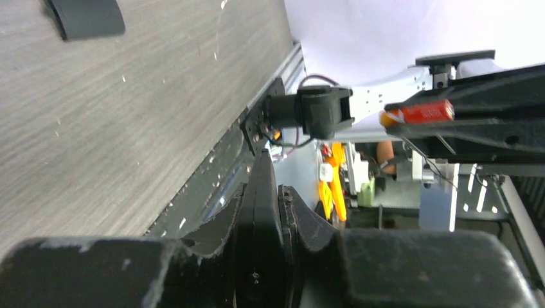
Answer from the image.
Query: For my depth test, please say which of the point at (464, 219) and the point at (71, 127) is the farther object.
(A) the point at (71, 127) (B) the point at (464, 219)
Result: (B)
Query: Which is farther away in this picture, the point at (6, 103) or the point at (169, 104)?
(A) the point at (6, 103) (B) the point at (169, 104)
Result: (B)
Query: How far away does the point at (114, 13) sit from the point where this was shot?
(A) 12.7 centimeters (B) 23.6 centimeters (C) 43.8 centimeters
Result: (B)
Query: depth from camera for the point at (209, 188)
(A) 36.5 centimeters (B) 25.5 centimeters
Result: (A)
Query: How far from the camera would you say the point at (195, 18) is?
(A) 12.8 centimeters (B) 34.5 centimeters (C) 21.0 centimeters (D) 7.8 centimeters
Result: (B)
Query: If you stretched a string from the point at (114, 13) straight to the point at (71, 127), how long would it be?
(A) 20.0 centimeters (B) 10.6 centimeters
Result: (B)
